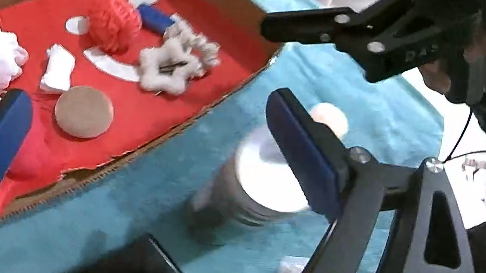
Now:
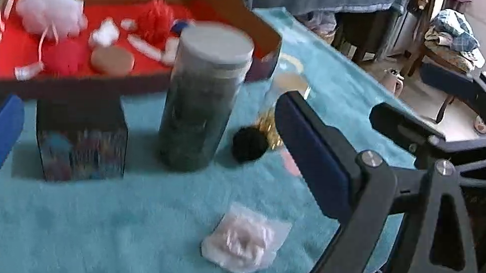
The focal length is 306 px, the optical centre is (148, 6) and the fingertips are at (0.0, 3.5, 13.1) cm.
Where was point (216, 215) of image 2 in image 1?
out of view
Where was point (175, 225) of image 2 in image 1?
out of view
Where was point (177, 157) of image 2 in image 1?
[211, 230]
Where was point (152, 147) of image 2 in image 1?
[182, 224]
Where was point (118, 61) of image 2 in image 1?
[92, 114]
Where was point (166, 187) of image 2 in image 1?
[216, 267]
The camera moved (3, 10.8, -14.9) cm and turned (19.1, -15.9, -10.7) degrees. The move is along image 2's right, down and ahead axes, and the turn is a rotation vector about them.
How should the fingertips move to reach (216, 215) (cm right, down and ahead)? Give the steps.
Match in image 1: out of view, so can't triangulate
Depth by eye ≈ 20.2 cm
Right of the camera ≈ 5.6 cm
Down from the camera ≈ 17.1 cm
From the fingertips = (right, down, depth) − fingertips = (5.6, 17.1, 20.2) − (0.0, 3.5, 13.1) = (5.6, 13.6, 7.1) cm
Between the fingers? no
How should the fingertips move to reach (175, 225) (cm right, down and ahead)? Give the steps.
Match in image 1: out of view, so can't triangulate
Depth by eye ≈ 19.3 cm
Right of the camera ≈ 2.1 cm
Down from the camera ≈ 17.1 cm
From the fingertips = (right, down, depth) − fingertips = (2.1, 17.1, 19.3) − (0.0, 3.5, 13.1) = (2.1, 13.6, 6.2) cm
Between the fingers? no
